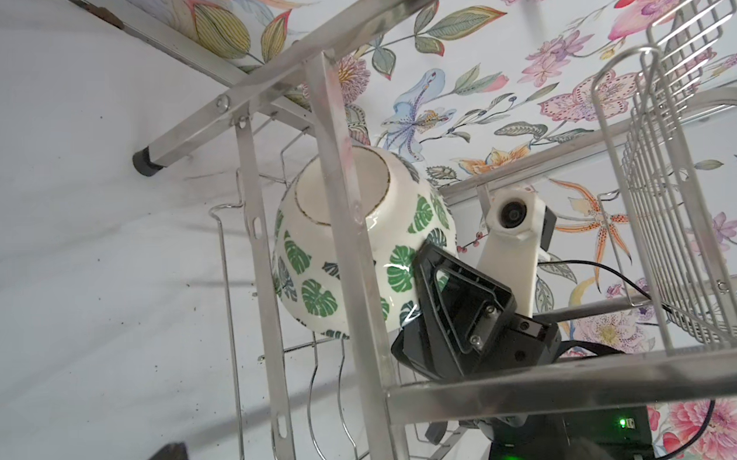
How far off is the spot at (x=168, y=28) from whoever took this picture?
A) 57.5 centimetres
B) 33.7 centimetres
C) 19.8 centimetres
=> B)
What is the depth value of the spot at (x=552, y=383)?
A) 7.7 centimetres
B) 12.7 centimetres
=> B)
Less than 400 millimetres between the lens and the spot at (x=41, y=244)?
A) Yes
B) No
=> A)
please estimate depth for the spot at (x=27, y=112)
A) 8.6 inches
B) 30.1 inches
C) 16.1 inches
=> A)
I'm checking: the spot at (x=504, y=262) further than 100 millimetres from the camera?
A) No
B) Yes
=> B)
